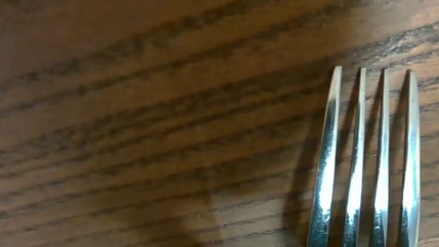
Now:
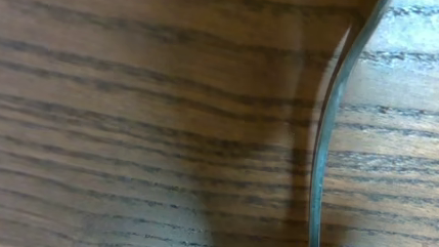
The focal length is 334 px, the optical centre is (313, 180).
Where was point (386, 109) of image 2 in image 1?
[40, 76]
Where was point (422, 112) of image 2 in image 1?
[81, 63]
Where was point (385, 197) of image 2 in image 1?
[124, 167]
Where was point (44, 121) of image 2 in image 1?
out of view
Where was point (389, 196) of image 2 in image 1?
[127, 165]
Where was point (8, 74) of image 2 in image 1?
out of view
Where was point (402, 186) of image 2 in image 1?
[131, 149]
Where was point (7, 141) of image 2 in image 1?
out of view
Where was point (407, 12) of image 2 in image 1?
out of view
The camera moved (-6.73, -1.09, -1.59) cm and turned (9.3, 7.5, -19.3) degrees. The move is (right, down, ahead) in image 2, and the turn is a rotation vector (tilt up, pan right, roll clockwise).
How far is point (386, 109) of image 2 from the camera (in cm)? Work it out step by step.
Same point in image 1: (40, 76)
Lens distortion: small
Without the rotation = (40, 76) rotated by (-9.3, -7.5, 19.3) degrees = (25, 29)
Disparity in x = 25 − 386 = -361 px
Pixels from centre = 25 − 313 = -288 px
Depth = (focal length × move right − pixels from centre × move ahead) / disparity = (334 × (-6.73) − (-288) × (-1.59)) / (-361) = (-2247.82 − 457.92) / (-361) = -2705.74 / (-361) = 7.5 cm
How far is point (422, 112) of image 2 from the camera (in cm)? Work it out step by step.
Same point in image 1: (81, 63)
Lens distortion: small
Without the rotation = (81, 63) rotated by (-9.3, -7.5, 19.3) degrees = (75, 34)
Disparity in x = 75 − 422 = -347 px
Pixels from centre = 75 − 313 = -238 px
Depth = (focal length × move right − pixels from centre × move ahead) / disparity = (334 × (-6.73) − (-238) × (-1.59)) / (-347) = (-2247.82 − 378.42) / (-347) = -2626.24 / (-347) = 7.6 cm
